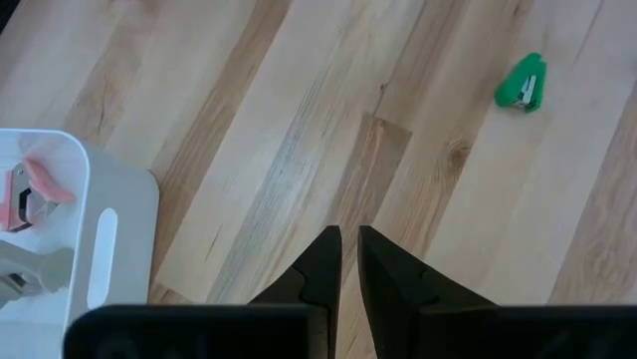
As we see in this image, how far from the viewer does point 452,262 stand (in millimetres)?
229

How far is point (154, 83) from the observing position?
26.3 cm

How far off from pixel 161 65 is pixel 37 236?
0.16m

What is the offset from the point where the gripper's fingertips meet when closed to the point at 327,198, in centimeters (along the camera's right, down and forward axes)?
(-0.5, -0.7, 13.1)

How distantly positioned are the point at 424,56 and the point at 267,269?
7.94 inches

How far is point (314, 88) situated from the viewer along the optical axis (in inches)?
9.92

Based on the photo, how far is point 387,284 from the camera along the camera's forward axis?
7.3 centimetres

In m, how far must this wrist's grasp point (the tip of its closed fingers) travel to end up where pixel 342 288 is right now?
0.14

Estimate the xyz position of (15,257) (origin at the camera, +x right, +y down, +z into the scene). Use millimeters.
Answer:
(-202, 50, 212)

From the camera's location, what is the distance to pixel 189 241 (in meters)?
0.24

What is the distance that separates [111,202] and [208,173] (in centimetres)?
7.2

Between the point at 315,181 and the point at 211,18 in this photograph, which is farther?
the point at 211,18

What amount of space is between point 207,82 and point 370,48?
13.3 centimetres

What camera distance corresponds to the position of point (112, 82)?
0.27 m

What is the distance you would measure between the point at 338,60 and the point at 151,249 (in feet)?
0.67

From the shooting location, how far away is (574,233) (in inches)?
8.87

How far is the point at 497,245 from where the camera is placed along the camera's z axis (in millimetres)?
228

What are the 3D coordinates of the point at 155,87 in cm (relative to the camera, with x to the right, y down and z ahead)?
(-13.5, -7.8, 26.2)

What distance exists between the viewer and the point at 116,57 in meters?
0.27

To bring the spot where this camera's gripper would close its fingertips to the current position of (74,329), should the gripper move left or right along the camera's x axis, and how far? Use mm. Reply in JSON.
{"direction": "left", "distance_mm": 38}

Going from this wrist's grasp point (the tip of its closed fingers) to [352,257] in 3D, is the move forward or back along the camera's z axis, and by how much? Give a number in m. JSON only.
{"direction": "forward", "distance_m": 0.125}

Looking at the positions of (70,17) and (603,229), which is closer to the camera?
(603,229)

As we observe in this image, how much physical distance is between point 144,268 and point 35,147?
0.11 meters

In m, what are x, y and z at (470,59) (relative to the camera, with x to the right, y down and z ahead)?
(0.115, -0.095, 0.246)

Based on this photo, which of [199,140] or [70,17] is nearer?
[199,140]
